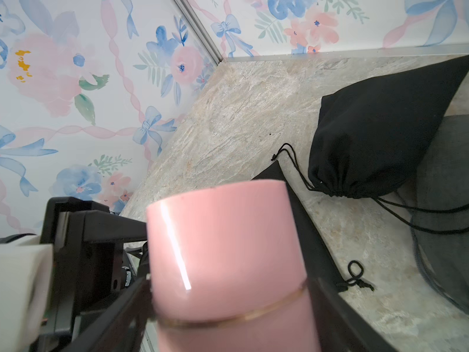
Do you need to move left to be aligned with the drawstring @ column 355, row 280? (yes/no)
No
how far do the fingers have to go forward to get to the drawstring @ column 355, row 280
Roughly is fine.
0.14 meters
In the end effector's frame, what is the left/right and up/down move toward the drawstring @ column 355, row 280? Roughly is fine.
0.19 meters right, 0.18 meters down
